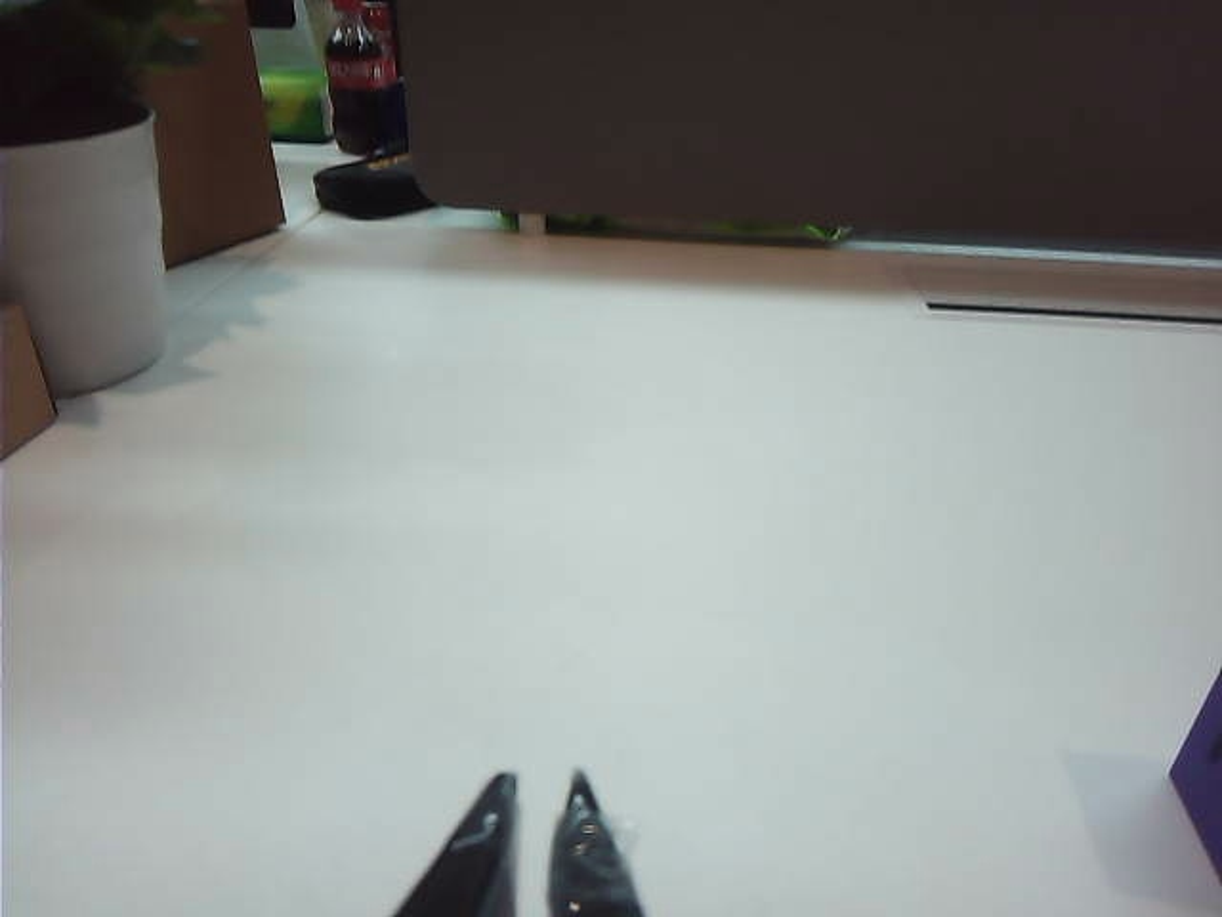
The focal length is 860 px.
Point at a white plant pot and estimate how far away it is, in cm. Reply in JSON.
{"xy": [83, 266], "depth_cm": 44.8}
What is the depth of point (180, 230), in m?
0.647
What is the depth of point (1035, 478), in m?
0.441
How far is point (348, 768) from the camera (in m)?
0.277
